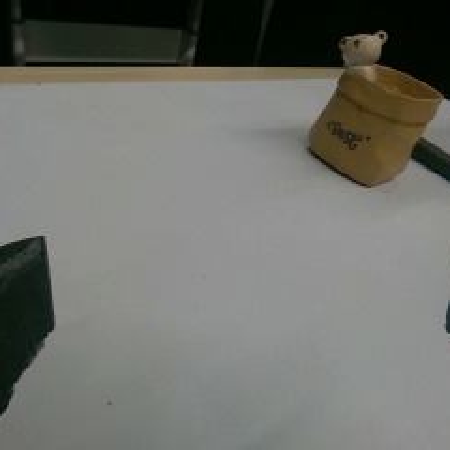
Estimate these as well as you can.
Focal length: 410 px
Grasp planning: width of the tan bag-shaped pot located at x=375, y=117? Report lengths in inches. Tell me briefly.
The real width of the tan bag-shaped pot located at x=375, y=117 is roughly 3.0 in.
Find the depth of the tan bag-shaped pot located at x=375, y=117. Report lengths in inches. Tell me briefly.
In camera coordinates, the tan bag-shaped pot located at x=375, y=117 has a depth of 12.0 in.
